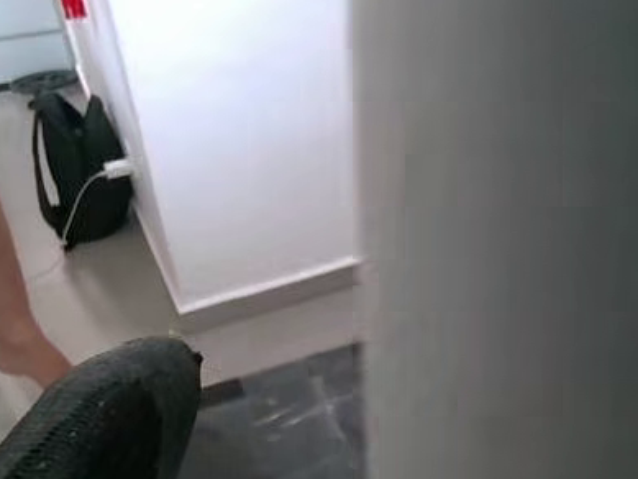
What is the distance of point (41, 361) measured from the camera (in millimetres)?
1042

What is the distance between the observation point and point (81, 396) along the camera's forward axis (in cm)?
7.6

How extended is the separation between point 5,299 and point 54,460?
1.037m

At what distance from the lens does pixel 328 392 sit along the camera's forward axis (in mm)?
259

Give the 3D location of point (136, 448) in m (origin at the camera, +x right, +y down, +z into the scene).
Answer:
(-0.021, 0.024, 0.077)

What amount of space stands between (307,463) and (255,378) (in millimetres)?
51

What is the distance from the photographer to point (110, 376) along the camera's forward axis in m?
0.081

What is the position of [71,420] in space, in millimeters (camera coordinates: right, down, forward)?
(-27, 20, 72)

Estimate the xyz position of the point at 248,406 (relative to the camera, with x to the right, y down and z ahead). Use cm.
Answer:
(-2.8, 6.6, 25.9)

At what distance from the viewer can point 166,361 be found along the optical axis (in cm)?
9.0

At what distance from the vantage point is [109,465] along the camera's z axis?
0.072m

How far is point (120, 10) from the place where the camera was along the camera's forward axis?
3.391 ft

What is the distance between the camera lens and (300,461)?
233 millimetres

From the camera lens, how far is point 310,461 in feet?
0.763
